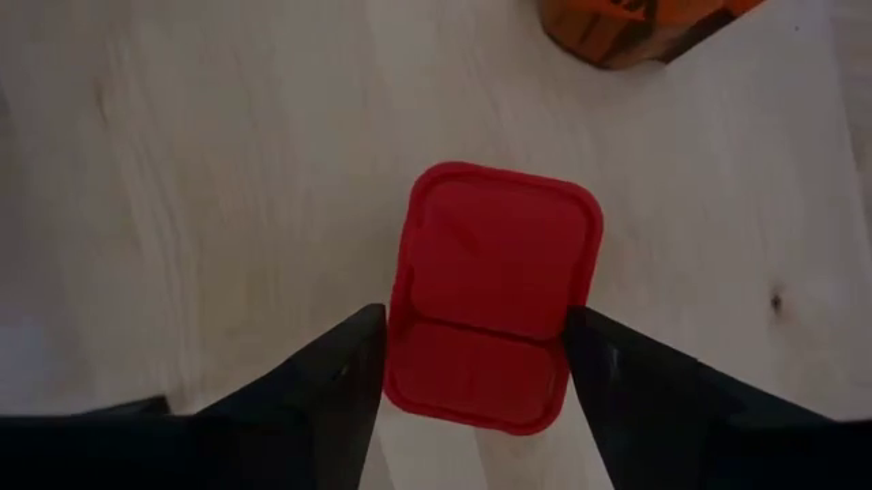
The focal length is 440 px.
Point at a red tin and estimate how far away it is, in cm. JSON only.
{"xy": [493, 294], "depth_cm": 10.7}
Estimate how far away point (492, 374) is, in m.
0.109
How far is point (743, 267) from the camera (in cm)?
17.6
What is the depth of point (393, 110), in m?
0.180
